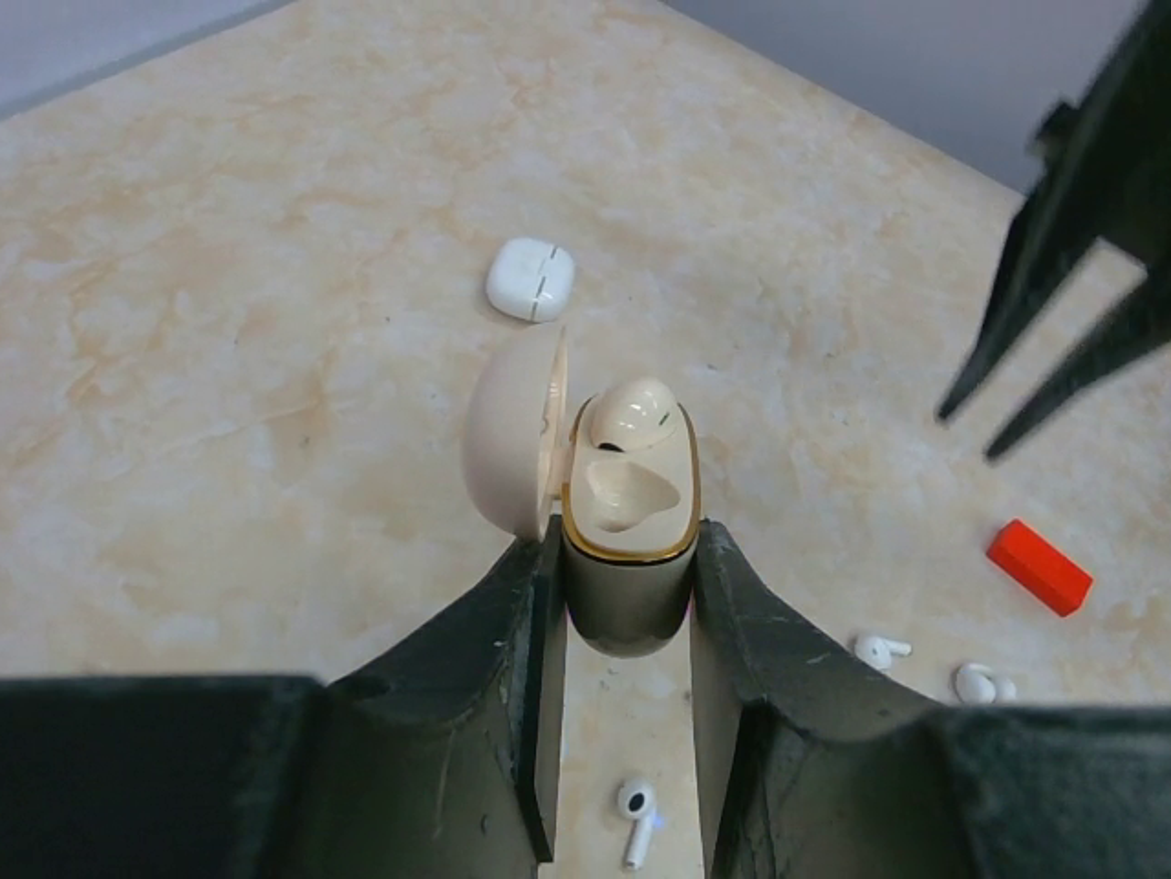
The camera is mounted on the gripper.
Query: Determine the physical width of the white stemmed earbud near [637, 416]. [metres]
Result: Roughly 0.015 metres.
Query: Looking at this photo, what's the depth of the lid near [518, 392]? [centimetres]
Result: Roughly 12.0 centimetres.
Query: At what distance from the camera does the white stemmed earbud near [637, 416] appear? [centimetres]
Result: Roughly 12.9 centimetres.
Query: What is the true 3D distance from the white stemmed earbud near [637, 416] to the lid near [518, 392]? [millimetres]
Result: Roughly 21 millimetres.
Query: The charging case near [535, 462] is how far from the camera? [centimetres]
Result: Roughly 11.5 centimetres.
